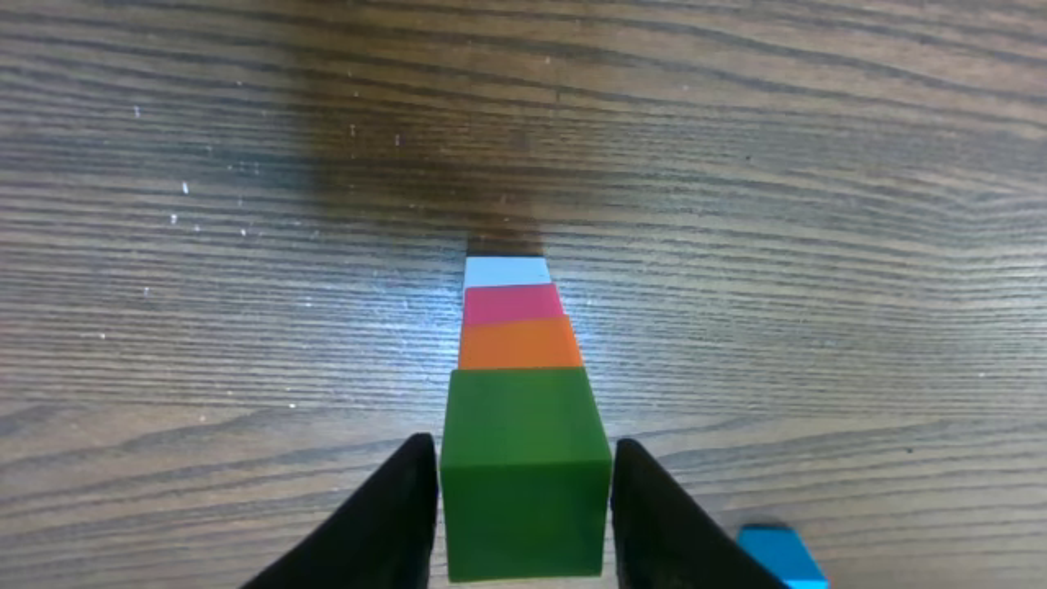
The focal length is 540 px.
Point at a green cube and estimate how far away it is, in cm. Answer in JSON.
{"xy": [525, 455], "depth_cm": 8.2}
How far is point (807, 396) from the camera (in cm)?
20.6
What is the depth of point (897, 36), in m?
0.157
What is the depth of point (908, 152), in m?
0.171
